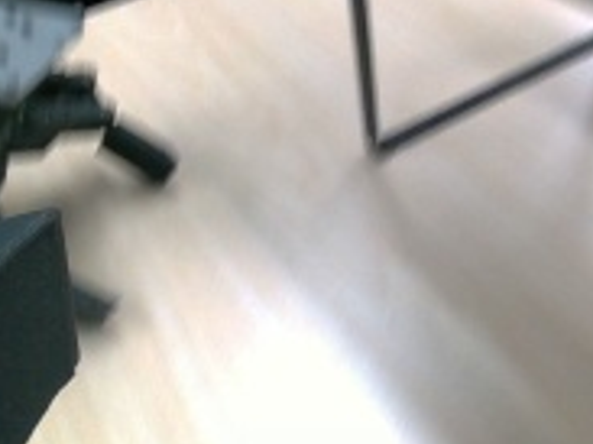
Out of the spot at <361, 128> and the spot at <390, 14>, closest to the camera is the spot at <361, 128>.
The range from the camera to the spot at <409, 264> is 32 centimeters.
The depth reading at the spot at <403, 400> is 28 centimeters.
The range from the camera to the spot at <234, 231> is 36 centimeters.
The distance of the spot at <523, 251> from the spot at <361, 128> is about 12 centimeters.
